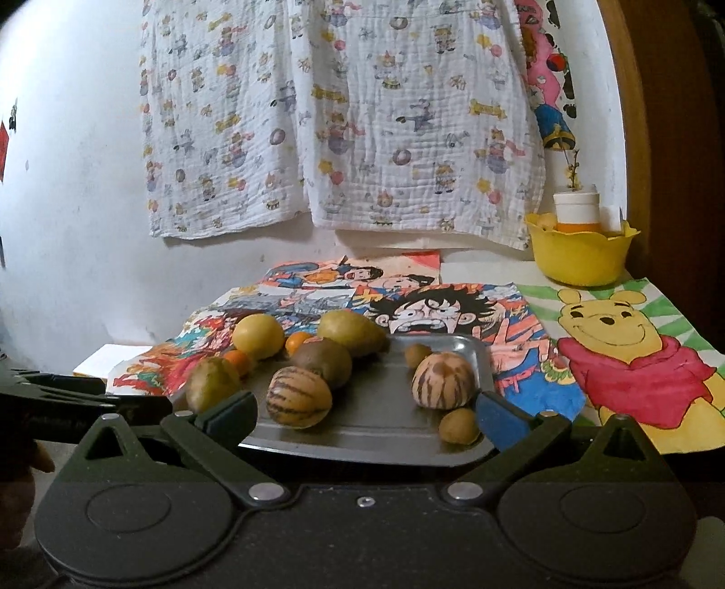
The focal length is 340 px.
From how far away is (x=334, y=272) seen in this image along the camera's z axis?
27.13 inches

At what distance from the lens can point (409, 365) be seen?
338 mm

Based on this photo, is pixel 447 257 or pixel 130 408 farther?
pixel 447 257

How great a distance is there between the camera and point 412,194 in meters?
0.62

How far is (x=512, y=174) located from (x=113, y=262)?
1.22 metres

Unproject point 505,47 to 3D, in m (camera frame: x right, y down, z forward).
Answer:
(0.250, -0.479, 0.437)

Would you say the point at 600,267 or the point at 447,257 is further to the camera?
the point at 447,257

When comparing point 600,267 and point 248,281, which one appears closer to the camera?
point 600,267

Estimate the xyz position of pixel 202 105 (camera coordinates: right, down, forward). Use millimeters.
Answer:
(-398, -499, 638)

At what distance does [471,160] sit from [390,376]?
1.470ft

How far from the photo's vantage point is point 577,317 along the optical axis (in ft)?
1.29

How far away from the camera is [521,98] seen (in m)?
0.48

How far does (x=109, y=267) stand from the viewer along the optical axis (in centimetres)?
94.6

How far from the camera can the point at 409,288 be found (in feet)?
1.84

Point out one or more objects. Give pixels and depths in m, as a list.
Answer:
- patterned cloth [344,113]: 0.576 m
- yellow bowl [582,254]: 0.432 m

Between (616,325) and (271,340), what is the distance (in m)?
0.44

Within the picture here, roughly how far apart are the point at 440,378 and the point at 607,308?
330mm

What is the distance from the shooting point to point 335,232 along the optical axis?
697 mm
